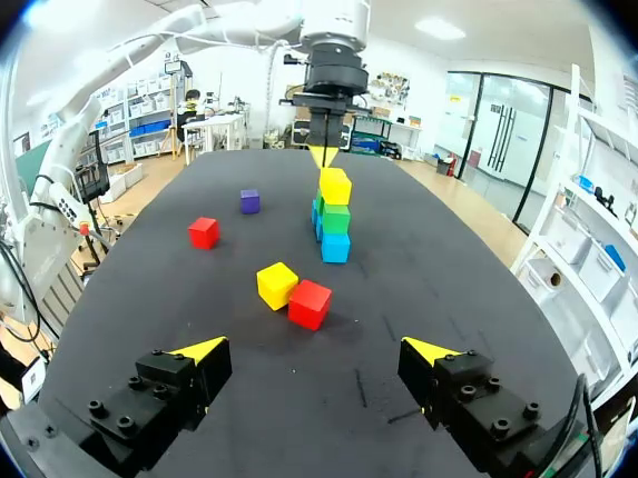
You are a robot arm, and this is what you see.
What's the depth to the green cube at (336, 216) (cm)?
27.7 centimeters
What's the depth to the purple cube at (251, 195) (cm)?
36.0 centimeters
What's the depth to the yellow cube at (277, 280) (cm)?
21.6 centimeters
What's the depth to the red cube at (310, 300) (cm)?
20.3 centimeters
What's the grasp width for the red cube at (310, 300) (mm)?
33 millimeters
